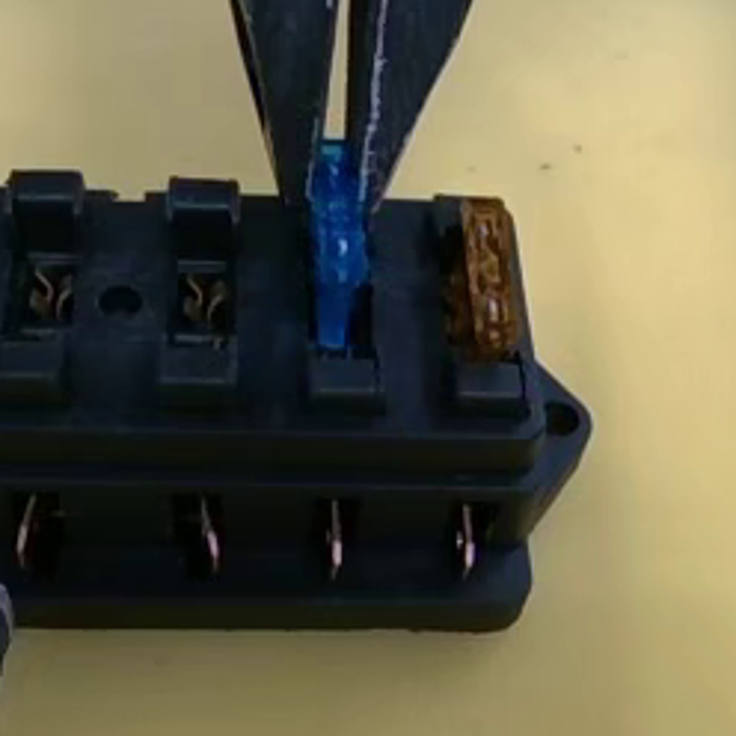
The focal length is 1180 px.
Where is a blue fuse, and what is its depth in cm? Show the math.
Location: (339, 250)
Endpoints: (333, 140), (344, 351)
Size in the image = √((344 − 333)² + (351 − 140)²) = 211 px
Real size ≈ 2.2 cm
Distance from the camera = focal length × real size ÷ size in the image = 1180 × 2.2 ÷ 211 = 12.3 cm
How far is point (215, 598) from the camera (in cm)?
13.6
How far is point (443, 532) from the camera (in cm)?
13.7
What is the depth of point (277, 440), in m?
0.125
